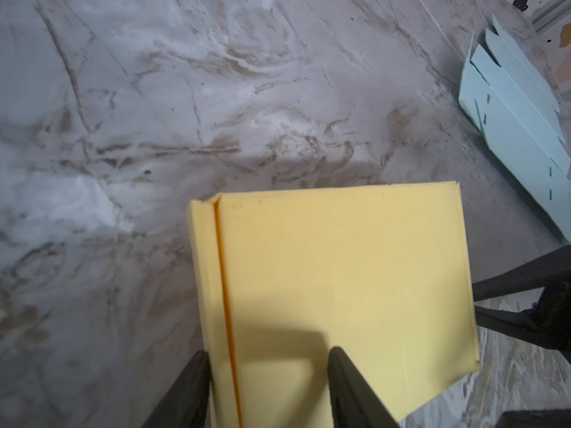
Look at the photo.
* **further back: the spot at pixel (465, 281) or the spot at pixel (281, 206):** spot at pixel (465, 281)
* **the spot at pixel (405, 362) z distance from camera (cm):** 11.7
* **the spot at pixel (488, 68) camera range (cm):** 38.6
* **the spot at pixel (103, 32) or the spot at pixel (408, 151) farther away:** spot at pixel (408, 151)
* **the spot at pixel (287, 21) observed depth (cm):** 21.8
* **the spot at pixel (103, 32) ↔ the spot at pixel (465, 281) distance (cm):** 24.9
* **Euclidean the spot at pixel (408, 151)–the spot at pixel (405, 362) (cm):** 18.6
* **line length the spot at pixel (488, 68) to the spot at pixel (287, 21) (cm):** 33.5
